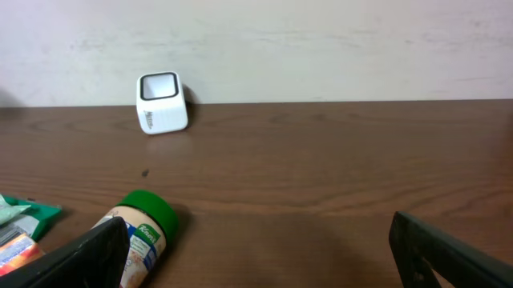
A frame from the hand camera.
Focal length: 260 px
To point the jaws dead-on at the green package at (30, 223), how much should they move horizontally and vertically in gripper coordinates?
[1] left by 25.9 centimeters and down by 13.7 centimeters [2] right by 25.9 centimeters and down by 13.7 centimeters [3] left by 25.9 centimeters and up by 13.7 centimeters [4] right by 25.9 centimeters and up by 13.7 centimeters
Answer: 1
